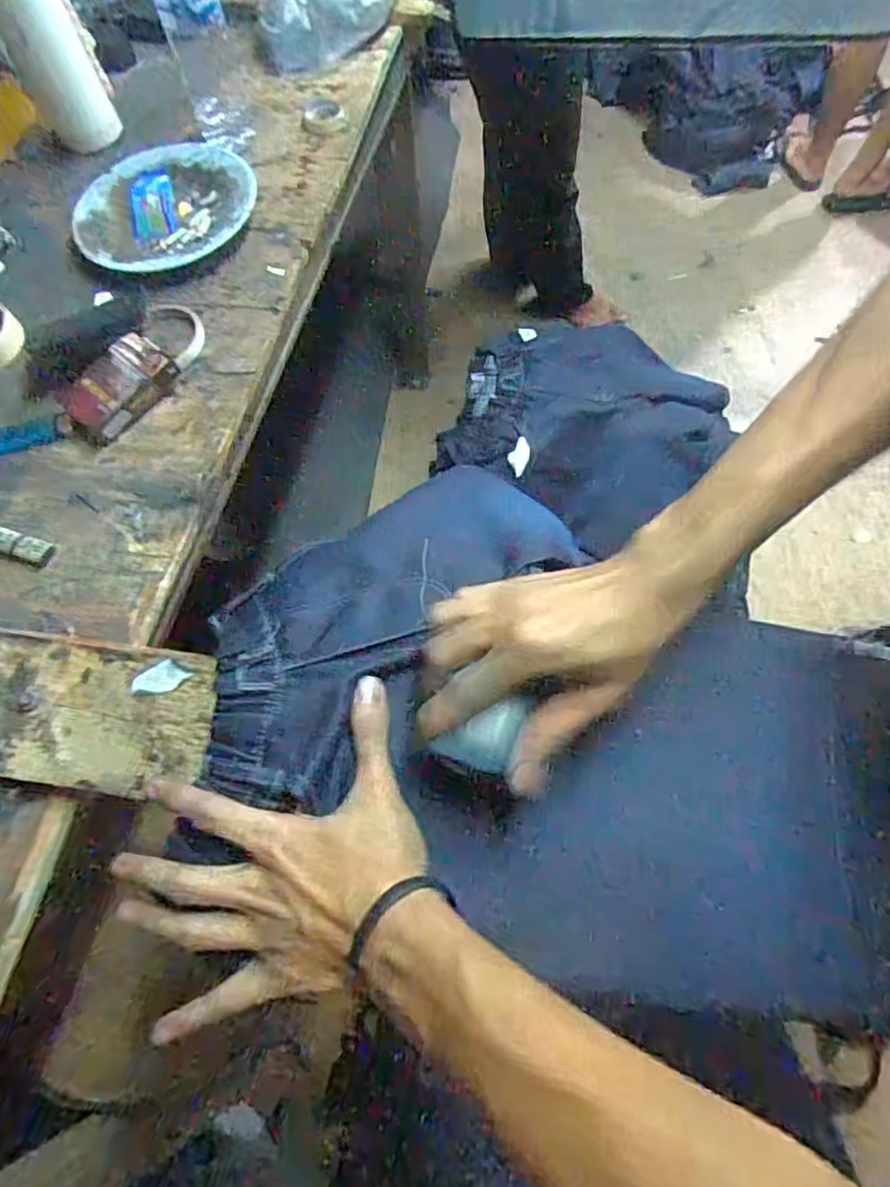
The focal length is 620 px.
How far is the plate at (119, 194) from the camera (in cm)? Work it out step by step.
Opposite edges: (70, 233), (258, 187)
Real size ≈ 20.6 cm
Size in the image = √((258 - 70)² + (233 - 187)²) = 194 px
Distance = focal length · real size / size in the image = 620 · 20.6 / 194 = 65.8 cm
